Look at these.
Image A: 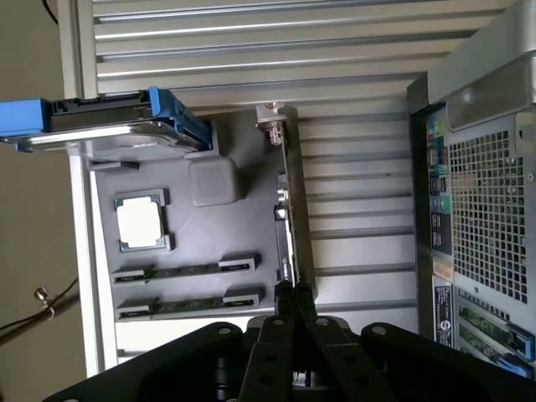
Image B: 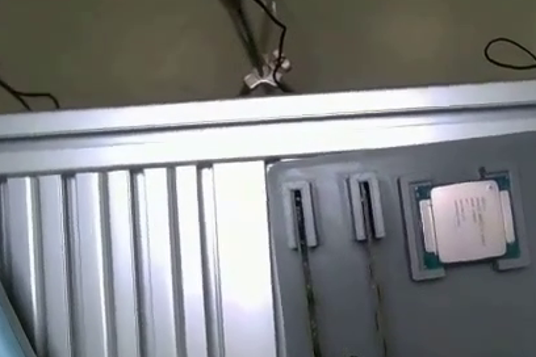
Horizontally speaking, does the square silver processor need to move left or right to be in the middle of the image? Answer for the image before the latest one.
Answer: Right
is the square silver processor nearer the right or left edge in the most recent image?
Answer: Right
